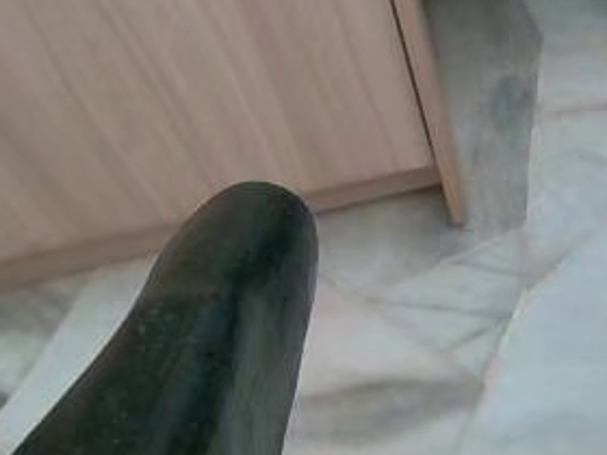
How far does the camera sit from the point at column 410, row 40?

0.698 metres

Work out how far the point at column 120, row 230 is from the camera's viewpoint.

0.864 metres

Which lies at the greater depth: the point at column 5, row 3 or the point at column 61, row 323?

the point at column 61, row 323

